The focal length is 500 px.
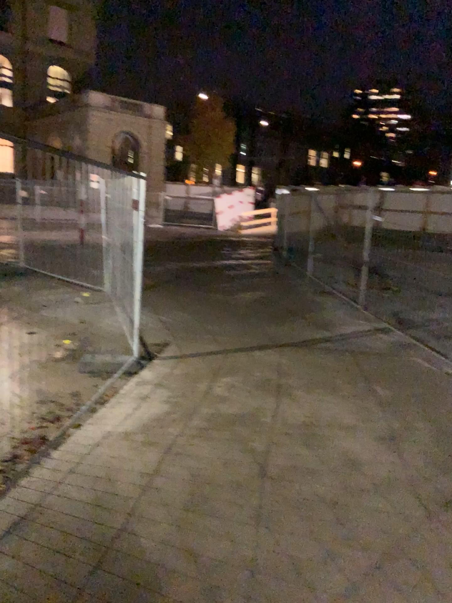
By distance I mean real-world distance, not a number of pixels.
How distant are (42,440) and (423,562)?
7.21 ft

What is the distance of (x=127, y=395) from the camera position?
154 inches

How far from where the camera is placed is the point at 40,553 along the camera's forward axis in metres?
1.99

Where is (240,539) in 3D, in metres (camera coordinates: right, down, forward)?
(0.07, 1.08, 2.21)

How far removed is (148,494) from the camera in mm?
2486

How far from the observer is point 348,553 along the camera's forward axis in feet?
7.14

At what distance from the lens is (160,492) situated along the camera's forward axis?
2520 mm

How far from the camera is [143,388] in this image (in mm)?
4094

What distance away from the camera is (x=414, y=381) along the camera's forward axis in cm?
482

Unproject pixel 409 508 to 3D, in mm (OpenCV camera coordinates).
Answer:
(943, 1092, 2564)

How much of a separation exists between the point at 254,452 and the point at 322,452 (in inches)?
17.2

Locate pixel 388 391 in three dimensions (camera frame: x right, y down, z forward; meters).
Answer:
(1.45, 0.85, 4.47)

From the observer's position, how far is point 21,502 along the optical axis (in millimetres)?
2344

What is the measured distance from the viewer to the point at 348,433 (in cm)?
346

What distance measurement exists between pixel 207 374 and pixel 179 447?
157 centimetres

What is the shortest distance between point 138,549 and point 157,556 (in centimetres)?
9
